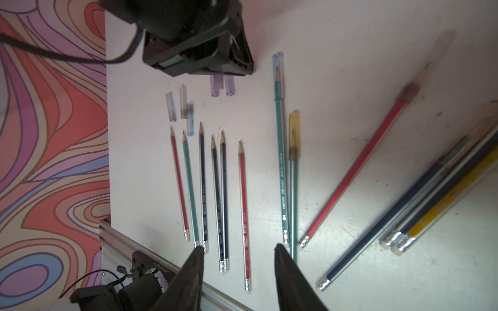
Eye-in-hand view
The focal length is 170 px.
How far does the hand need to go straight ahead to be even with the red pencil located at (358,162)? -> 8 centimeters
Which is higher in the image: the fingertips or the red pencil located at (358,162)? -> The red pencil located at (358,162)
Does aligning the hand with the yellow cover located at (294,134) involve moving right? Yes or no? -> Yes
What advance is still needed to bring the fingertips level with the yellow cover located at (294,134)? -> 12 centimeters
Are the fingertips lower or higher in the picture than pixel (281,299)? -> Higher
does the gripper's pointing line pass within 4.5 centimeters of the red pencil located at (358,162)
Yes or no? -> No
